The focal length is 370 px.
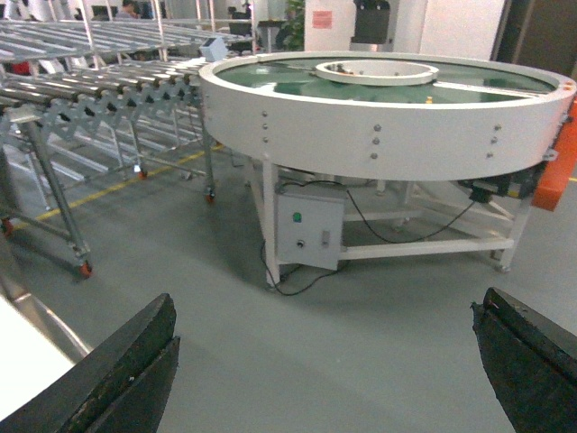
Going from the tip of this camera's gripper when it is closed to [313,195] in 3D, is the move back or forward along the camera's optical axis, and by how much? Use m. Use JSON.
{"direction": "forward", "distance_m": 1.301}

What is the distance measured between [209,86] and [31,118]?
2.184 feet

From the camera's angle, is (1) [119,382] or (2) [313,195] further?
(2) [313,195]

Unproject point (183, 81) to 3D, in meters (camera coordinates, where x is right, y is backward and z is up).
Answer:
(-0.624, -2.010, 0.791)

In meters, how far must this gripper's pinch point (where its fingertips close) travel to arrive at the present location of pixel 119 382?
0.053

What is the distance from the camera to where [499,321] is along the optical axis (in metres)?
0.092

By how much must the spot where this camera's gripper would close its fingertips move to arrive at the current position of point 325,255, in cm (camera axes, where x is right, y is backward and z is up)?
(11.0, -140.3, -10.3)

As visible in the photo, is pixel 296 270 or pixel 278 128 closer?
pixel 278 128

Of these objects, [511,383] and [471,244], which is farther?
[471,244]

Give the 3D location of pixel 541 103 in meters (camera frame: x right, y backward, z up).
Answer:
(0.806, -1.203, 0.403)

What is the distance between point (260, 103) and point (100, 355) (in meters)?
1.268

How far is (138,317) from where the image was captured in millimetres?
86

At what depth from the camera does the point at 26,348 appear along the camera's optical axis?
0.386m

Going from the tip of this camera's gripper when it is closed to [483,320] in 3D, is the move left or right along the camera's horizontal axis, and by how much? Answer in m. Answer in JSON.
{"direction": "right", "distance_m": 0.043}

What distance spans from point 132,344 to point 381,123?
45.05 inches

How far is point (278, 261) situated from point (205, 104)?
736 mm

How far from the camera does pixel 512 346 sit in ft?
0.284

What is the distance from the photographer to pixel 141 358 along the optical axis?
0.080m

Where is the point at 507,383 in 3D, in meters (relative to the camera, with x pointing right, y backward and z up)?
(0.052, -0.090, -0.039)

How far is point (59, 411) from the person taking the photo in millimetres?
62

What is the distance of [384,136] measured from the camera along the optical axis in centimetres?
114.9

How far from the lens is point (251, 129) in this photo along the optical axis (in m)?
1.329

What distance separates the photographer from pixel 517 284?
1.718 m

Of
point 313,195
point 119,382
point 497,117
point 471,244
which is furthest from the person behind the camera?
point 471,244

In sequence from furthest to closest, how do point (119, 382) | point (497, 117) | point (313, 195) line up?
point (313, 195) > point (497, 117) > point (119, 382)

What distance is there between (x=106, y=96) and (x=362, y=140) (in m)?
1.195

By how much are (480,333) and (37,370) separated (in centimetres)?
41.9
